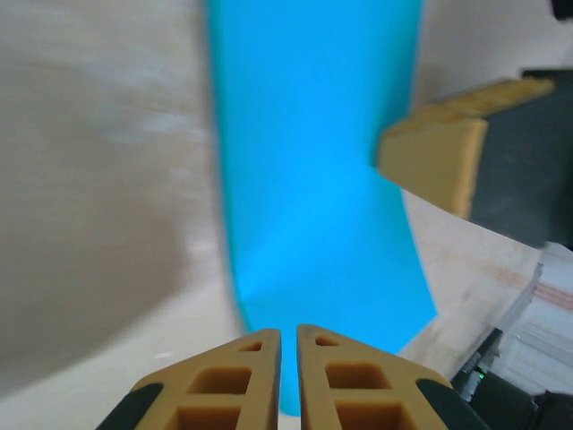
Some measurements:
Tell me the distance between the spot at pixel (343, 204) and the paper at (313, 180).
=> 0.9 in
Measure the straight-line distance from the spot at pixel (240, 370) to the spot at pixel (200, 142).
1. 1.2 in
2. 2.2 in
=> 2
What depth would a depth sensor at the camera report for the paper at (313, 180)?
1. 2.5 in
2. 4.9 in
=> 2
Which one is closer to the lens, the spot at pixel (200, 142) or the spot at pixel (343, 204), in this image?
1. the spot at pixel (200, 142)
2. the spot at pixel (343, 204)
=> 1
Calculate the distance from the spot at pixel (426, 256) to the spot at pixel (87, 408).
1. 4.0 in
2. 7.6 in
3. 1.1 in
4. 2.1 in
=> 2
the spot at pixel (240, 370) or the spot at pixel (320, 98) nearer to camera
1. the spot at pixel (320, 98)
2. the spot at pixel (240, 370)
=> 2
If you measured from the camera, would the spot at pixel (426, 256) or the spot at pixel (81, 93) be closer?
1. the spot at pixel (426, 256)
2. the spot at pixel (81, 93)
=> 2
